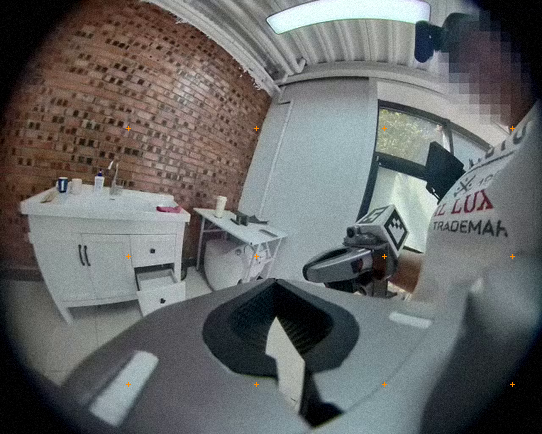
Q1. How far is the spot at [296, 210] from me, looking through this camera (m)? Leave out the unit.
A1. 1.5

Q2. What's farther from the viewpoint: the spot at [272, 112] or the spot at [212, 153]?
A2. spot at [272, 112]

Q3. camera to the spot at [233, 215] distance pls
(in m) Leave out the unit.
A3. 1.4

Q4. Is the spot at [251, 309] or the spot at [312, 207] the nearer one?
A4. spot at [251, 309]

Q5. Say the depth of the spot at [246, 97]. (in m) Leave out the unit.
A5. 1.5

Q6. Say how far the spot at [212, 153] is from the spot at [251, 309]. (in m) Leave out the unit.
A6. 1.7

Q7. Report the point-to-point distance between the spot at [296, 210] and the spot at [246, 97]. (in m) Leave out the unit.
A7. 1.8

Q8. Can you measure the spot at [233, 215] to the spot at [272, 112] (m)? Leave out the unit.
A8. 1.8

